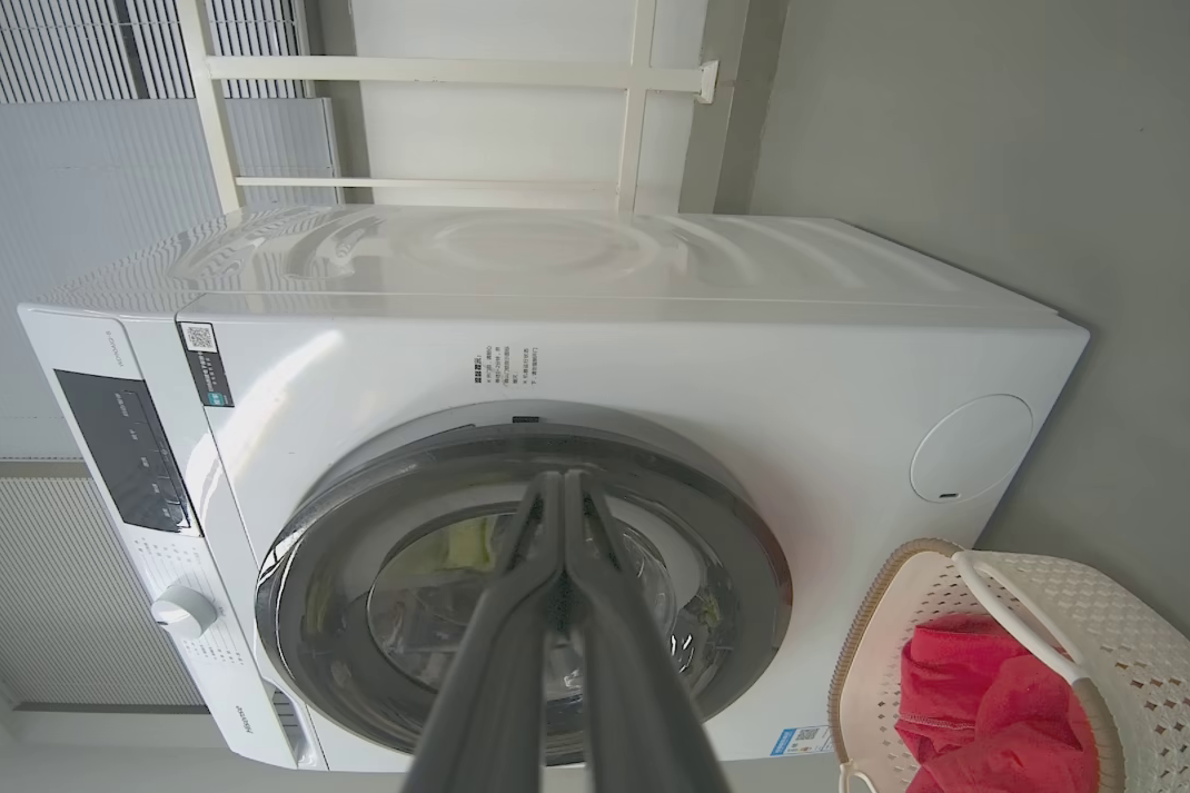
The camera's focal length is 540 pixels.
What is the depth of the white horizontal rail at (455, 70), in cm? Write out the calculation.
Actual span ≈ 80.5 cm
Endpoints: (206, 63), (713, 79)
Apparent span = √((713 − 206)² + (79 − 63)²) = 507 px
Depth = focal length × actual span / apparent span = 540 × 80.5 / 507 = 85.7 cm
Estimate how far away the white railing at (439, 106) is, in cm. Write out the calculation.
Actual span ≈ 71.8 cm
Endpoints: (198, 106), (644, 106)
Apparent span = 644 − 198 = 446 px
Depth = focal length × actual span / apparent span = 540 × 71.8 / 446 = 86.9 cm
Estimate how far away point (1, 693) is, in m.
1.489
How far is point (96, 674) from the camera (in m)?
1.468
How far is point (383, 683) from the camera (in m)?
0.520
